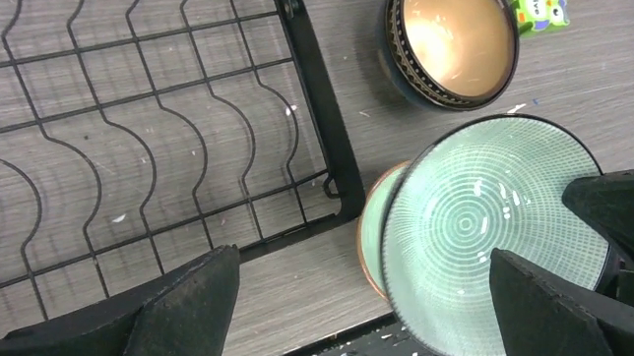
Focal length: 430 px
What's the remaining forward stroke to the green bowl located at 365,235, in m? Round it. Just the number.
0.10

